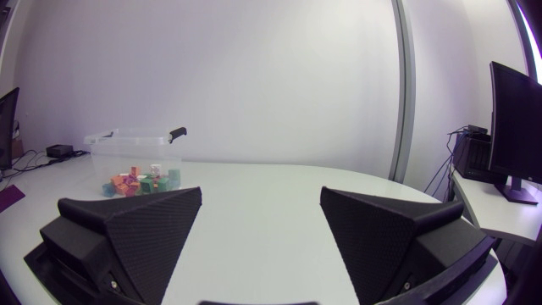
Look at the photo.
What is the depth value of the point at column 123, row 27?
Maybe 64.9 cm.
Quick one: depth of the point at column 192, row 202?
Approximately 8.8 cm.
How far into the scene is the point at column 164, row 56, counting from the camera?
It's 70.6 cm away.
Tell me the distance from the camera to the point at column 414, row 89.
Somewhere near 51.8 cm.
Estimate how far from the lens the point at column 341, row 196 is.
It's 8.0 cm away.
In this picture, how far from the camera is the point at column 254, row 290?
21.8 cm or so.
